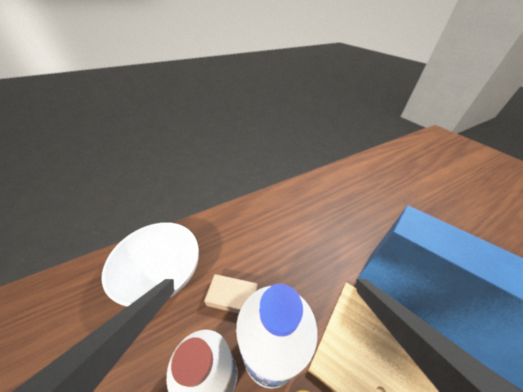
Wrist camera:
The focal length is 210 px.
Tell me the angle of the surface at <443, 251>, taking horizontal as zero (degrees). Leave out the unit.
0
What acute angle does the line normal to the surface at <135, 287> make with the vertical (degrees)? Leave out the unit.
32
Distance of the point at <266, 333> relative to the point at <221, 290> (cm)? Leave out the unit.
15.6
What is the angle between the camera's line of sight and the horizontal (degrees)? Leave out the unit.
45
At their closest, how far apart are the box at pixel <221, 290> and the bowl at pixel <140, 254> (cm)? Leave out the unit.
2.8
